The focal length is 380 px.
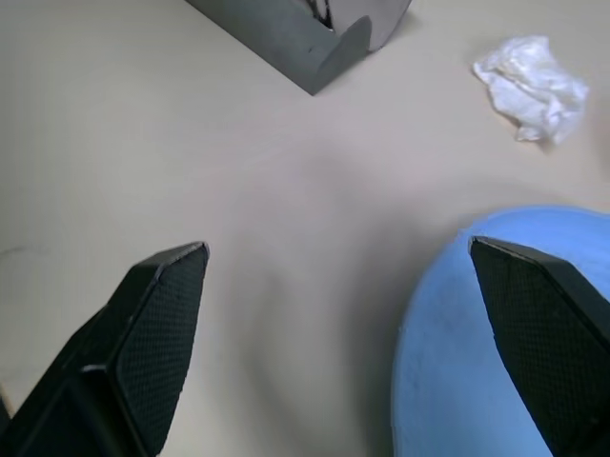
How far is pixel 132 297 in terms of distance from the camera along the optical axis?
66 mm

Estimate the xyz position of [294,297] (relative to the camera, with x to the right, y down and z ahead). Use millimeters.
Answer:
(-3, 30, 159)

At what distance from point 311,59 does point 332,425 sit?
0.179 metres

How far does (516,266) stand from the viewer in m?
0.081

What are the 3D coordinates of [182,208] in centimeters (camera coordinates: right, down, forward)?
(-5.3, -0.8, 16.8)

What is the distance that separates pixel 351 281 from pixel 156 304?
11.1 centimetres

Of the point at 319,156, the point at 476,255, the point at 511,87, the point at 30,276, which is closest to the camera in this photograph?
the point at 476,255

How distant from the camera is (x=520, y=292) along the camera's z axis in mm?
79

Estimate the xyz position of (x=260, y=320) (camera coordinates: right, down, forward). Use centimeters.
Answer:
(-1.7, 3.7, 15.1)

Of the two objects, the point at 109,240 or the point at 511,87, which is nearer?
the point at 109,240

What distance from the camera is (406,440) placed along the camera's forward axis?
0.119 m

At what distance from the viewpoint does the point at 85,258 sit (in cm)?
15.0

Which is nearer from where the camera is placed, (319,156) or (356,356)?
(356,356)

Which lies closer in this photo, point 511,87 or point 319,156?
point 319,156

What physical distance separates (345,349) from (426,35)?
0.776ft

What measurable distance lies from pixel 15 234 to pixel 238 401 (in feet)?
0.362

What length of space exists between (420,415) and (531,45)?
0.874 feet

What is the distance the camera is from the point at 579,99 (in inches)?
10.25

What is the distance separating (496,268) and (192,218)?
123 millimetres

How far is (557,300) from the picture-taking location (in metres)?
0.068

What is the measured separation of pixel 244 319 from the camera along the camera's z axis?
149mm

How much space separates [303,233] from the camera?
174mm

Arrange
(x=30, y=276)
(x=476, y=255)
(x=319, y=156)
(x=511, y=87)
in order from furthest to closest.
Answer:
(x=511, y=87) > (x=319, y=156) > (x=30, y=276) > (x=476, y=255)
